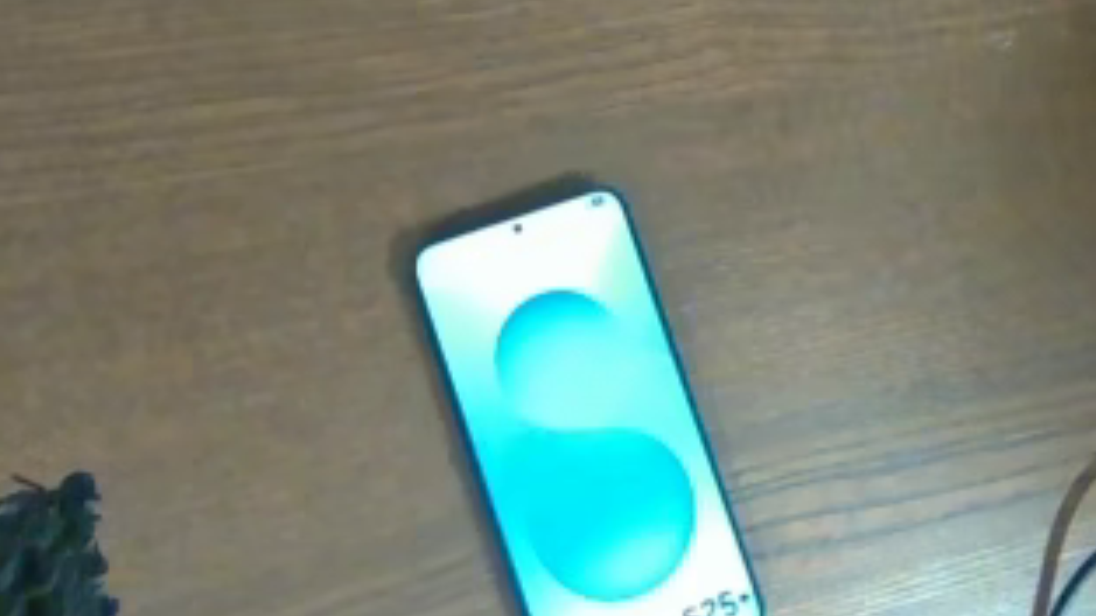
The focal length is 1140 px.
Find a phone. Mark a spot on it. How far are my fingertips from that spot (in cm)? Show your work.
Where the fingertips would meet: pixel (630, 565), depth: about 9.5 cm
Phone: pixel (558, 358), depth: about 37.2 cm
Forward = object depth - fingertip depth = 37.2 - 9.5 = 27.7 cm
Right of the fingertips: about -2.6 cm
Down from the fingertips: about 3.0 cm
Straight-line distance = sqrt(forward^2 + right^2 + down^2) = sqrt(27.7^2 + (-2.6)^2 + 3.0^2) = 28.0 cm
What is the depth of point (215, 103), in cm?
36.8
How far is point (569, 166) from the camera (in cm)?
39.5
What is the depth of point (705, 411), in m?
0.393
